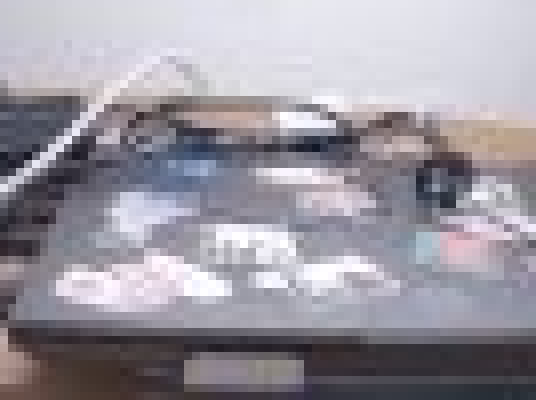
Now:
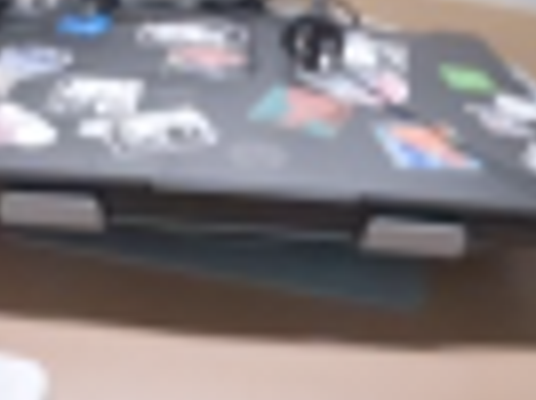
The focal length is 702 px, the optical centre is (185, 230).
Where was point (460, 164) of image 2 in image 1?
out of view
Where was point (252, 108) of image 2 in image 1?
[410, 251]
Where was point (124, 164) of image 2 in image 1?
[319, 316]
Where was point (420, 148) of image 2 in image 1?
out of view
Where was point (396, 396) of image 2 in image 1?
out of view
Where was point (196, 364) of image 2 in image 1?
out of view
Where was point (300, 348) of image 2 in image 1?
out of view
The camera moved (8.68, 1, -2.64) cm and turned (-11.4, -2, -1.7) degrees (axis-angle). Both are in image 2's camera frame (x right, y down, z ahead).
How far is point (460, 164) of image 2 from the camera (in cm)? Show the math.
Same point in image 1: out of view, so can't triangulate
Estimated depth ~ 30.9 cm
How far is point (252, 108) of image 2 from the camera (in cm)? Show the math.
Same point in image 1: (410, 251)
Lens distortion: too large to triangulate
Estimated depth ~ 34.4 cm
